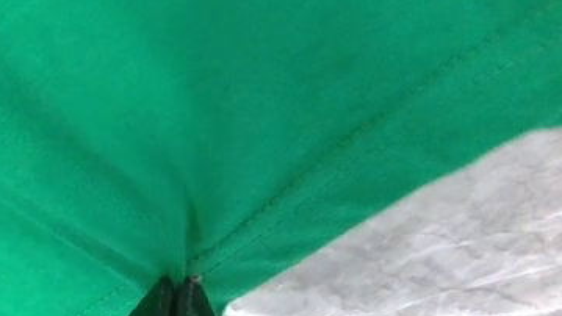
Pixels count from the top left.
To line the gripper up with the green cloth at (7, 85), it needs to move 28 millimeters to the left.
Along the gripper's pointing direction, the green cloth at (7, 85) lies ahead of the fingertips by 6 millimeters.
